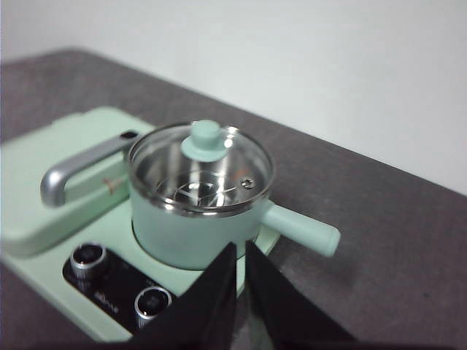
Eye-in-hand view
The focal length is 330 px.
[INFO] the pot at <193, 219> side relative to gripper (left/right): left
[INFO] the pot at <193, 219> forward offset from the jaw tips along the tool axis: 166 mm
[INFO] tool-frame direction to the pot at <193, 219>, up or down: down
